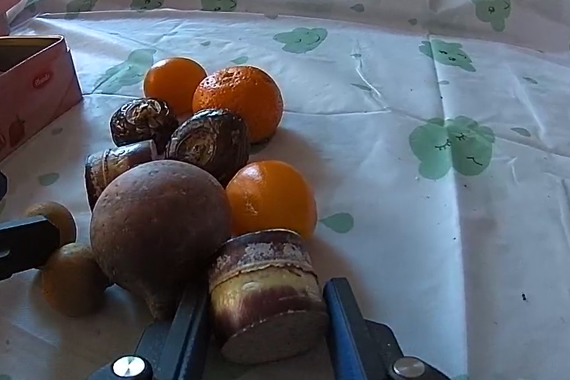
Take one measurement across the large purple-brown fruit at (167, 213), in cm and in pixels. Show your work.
Actual size ≈ 4.4 cm
Endpoints: (115, 283), (201, 169)
Apparent size = sqrt((201 - 115)^2 + (283 - 169)^2) = 143 px
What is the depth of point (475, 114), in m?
0.222
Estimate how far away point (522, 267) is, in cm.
13.7
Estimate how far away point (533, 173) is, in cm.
18.0
